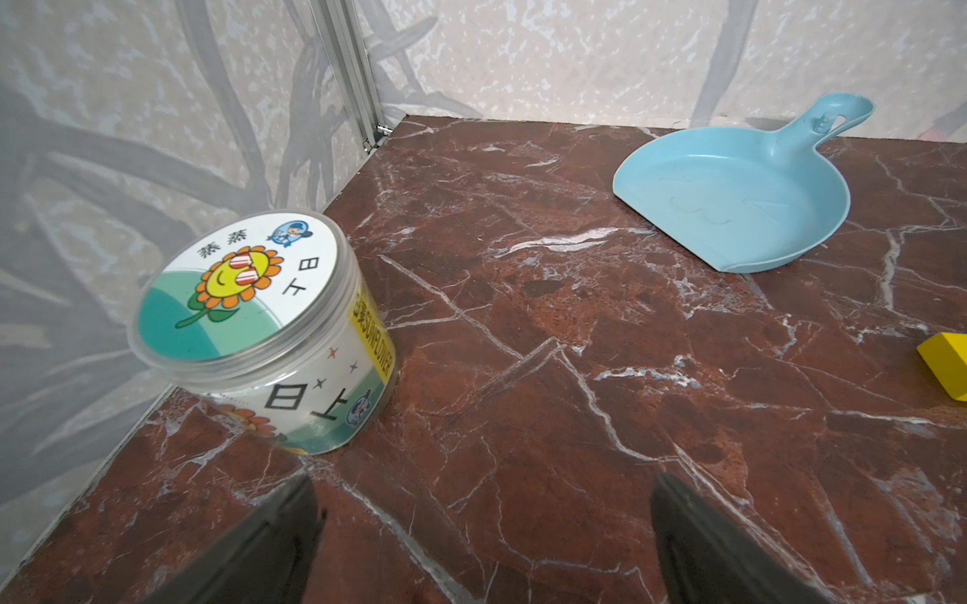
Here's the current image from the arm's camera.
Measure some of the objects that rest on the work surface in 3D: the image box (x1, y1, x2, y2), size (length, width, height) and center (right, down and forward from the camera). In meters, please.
round plastic jar: [128, 211, 396, 455]; [0.077, 0.073, 0.087]; [-0.092, 0.019, 0.168] m

